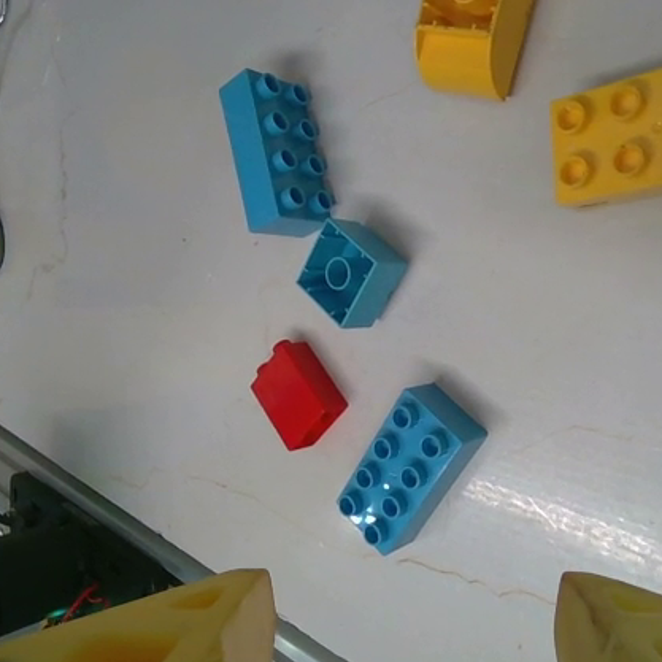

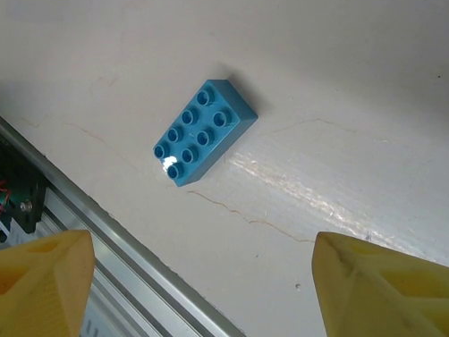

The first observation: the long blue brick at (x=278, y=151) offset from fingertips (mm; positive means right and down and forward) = [-55, -41, 195]
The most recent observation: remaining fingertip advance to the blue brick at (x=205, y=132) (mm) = 104
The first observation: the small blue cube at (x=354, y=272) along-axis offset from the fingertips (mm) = 167
